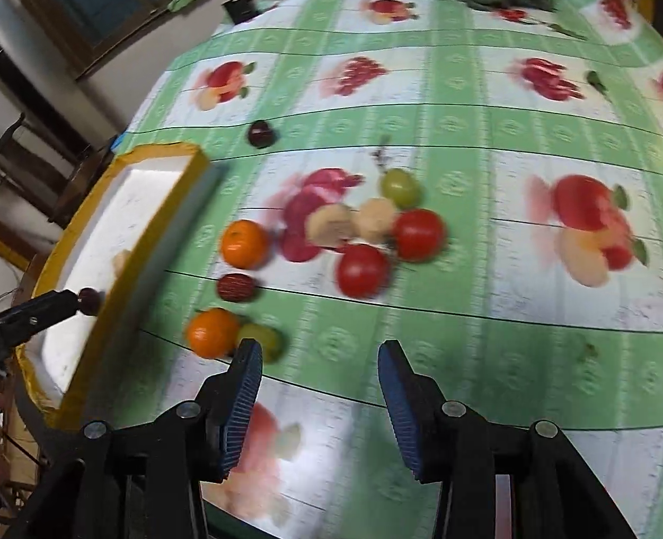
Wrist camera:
the spot at pixel (226, 202) depth (from camera) (m): 0.29
viewer distance to the spot at pixel (477, 309) (m): 0.17
further back: the spot at pixel (323, 395) or the spot at pixel (494, 404): spot at pixel (323, 395)
